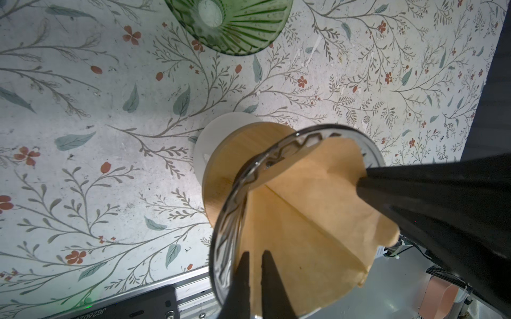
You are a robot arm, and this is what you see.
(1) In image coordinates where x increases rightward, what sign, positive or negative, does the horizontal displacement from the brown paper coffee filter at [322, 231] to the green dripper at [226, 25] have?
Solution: negative
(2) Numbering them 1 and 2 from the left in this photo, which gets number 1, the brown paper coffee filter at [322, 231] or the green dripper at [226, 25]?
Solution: the green dripper
